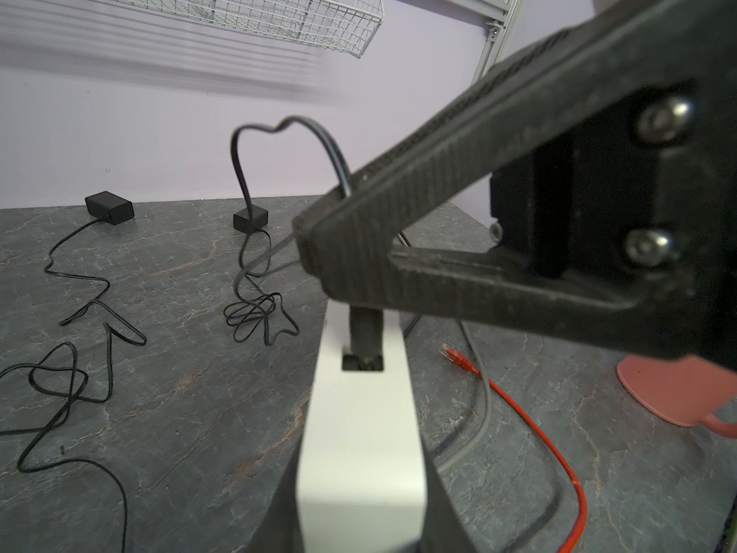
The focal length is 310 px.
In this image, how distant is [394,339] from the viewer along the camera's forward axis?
84mm

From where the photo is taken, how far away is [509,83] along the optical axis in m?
0.059

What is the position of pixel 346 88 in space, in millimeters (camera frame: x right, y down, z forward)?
(-47, -361, 631)

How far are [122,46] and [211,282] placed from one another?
1.116ft

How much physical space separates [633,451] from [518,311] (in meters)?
0.441

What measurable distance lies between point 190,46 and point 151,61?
0.059m

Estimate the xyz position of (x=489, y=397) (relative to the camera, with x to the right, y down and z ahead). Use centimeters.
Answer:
(13.8, 12.9, 36.9)

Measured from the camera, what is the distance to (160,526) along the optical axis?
21.3 cm

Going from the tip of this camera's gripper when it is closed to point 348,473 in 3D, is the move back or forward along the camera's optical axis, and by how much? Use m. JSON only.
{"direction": "back", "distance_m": 0.040}

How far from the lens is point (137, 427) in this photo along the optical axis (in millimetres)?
252

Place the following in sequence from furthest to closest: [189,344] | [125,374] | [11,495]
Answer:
1. [189,344]
2. [125,374]
3. [11,495]

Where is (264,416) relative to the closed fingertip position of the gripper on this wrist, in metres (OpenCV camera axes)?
(-0.091, 0.073, 0.193)

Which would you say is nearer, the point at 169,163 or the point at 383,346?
the point at 383,346

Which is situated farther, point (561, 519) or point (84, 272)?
point (84, 272)

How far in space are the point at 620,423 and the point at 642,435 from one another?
2.4 cm

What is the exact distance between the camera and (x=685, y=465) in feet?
1.225

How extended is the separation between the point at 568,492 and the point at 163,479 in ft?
1.186

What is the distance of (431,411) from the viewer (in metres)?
0.341

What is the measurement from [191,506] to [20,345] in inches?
8.98

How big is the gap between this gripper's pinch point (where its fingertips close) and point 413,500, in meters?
0.045

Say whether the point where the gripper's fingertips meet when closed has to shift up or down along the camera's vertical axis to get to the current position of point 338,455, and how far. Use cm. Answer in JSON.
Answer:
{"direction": "up", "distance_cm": 1.9}

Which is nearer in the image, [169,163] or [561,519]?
[561,519]

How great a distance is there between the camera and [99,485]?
219mm

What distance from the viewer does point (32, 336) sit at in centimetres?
28.6

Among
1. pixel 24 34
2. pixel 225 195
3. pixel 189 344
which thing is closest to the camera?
pixel 189 344

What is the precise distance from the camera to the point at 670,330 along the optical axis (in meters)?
0.066

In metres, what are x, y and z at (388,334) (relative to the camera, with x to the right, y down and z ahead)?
(0.005, 0.015, 0.085)
